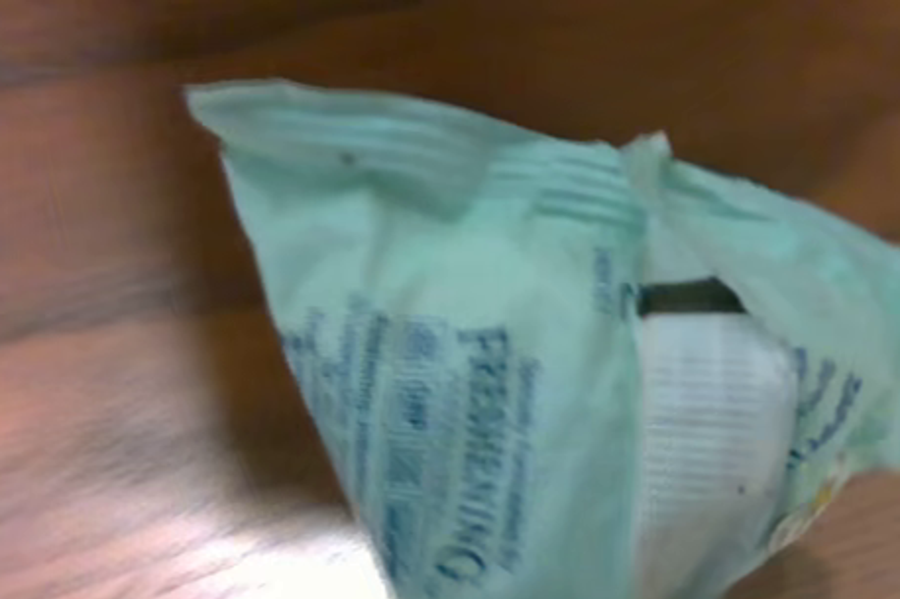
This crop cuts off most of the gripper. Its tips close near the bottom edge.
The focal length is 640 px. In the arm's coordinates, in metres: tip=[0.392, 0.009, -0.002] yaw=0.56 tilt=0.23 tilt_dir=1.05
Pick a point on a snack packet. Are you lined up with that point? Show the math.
Snack packet: at (590, 452)
Where the gripper would land: (530, 550)
Error right in the picture: about 0.002 m
Error up in the picture: about 0.031 m
Picture right, in the arm's axes = (cos(yaw), sin(yaw)) = (cos(0.56), sin(0.56)) = (0.847, 0.531)
Picture up, in the arm's axes = (-sin(yaw), cos(yaw)) = (-0.531, 0.847)
Move = error right * picture right + error up * picture up = 0.002 * (0.847, 0.531) + 0.031 * (-0.531, 0.847) = (-0.015, 0.027) m
Goal = tip + move = (0.392, 0.009) + (-0.015, 0.027) = (0.377, 0.036) m
Distance to move = sqrt((-0.015)^2 + 0.027^2) = 0.031 m
Lined up (within 0.02 m)? 0.031 >= 0.02, so no
